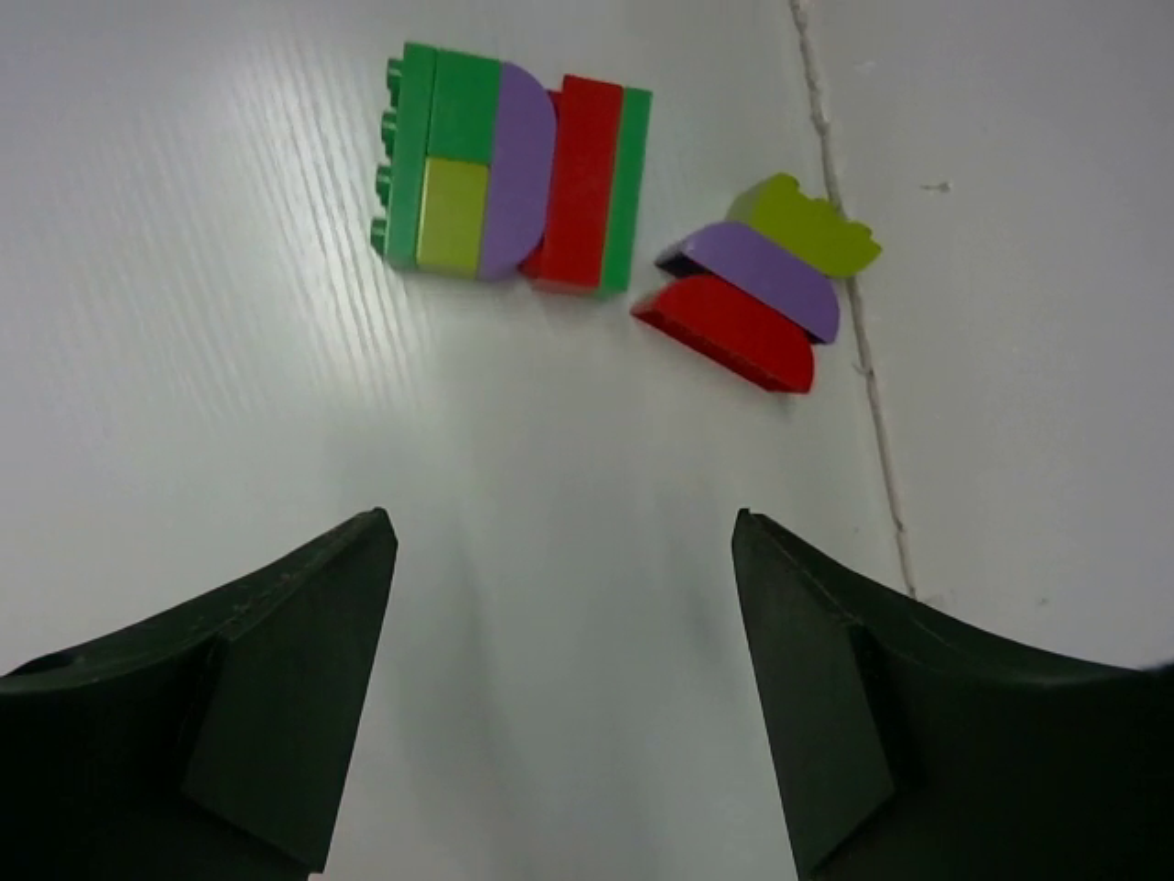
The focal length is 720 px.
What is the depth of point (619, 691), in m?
0.28
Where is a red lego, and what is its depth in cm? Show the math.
Location: (707, 312)
Edge pixels: (663, 289), (813, 374)
Apparent size = sqrt((813 - 663)**2 + (374 - 289)**2) = 172 px
Physical size ~ 6.0 cm
Distance = focal length * physical size / apparent size = 720 * 6.0 / 172 = 25.1 cm
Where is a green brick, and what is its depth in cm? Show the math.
Location: (463, 96)
Edge pixels: (459, 159), (469, 55)
Apparent size = sqrt((469 - 459)**2 + (159 - 55)**2) = 104 px
Physical size ~ 3.1 cm
Distance = focal length * physical size / apparent size = 720 * 3.1 / 104 = 21.5 cm
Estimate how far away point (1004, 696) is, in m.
0.05
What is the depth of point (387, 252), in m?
0.22
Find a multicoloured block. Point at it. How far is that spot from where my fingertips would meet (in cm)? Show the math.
Where the fingertips would meet: pixel (561, 531), depth ~ 14.9 cm
Multicoloured block: pixel (556, 202), depth ~ 22.3 cm
Ahead = object depth - fingertip depth = 22.3 - 14.9 = 7.4 cm
Right of the fingertips ~ -0.5 cm
Down from the fingertips ~ -9.3 cm
Distance = sqrt(ahead**2 + right**2 + down**2) = sqrt(7.4**2 + (-0.5)**2 + (-9.3)**2) = 11.9 cm
